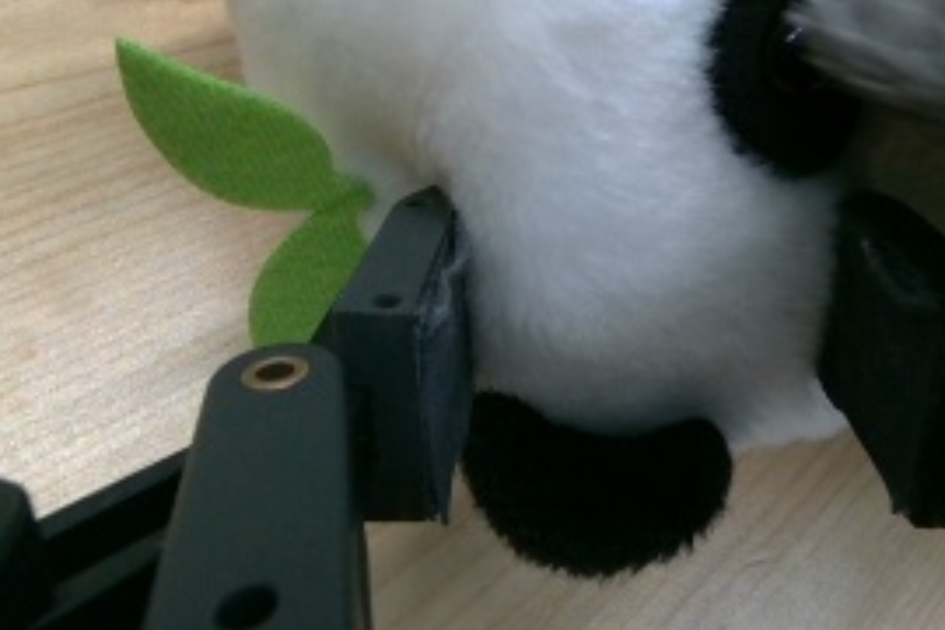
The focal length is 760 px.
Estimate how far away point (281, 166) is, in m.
0.112
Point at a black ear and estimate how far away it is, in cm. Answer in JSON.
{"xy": [600, 502], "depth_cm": 8.5}
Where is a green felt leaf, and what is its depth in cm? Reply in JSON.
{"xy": [313, 264], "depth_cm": 12.2}
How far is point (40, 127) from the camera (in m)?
0.138
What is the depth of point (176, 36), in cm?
15.4
